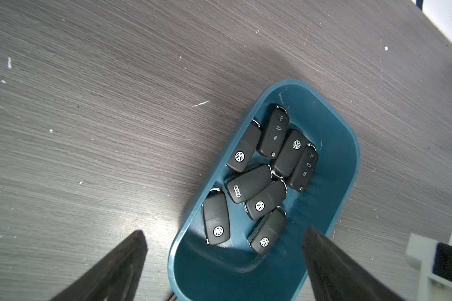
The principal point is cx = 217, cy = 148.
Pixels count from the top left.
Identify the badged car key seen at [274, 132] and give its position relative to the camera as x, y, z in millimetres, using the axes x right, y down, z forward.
(71, -17, 226)
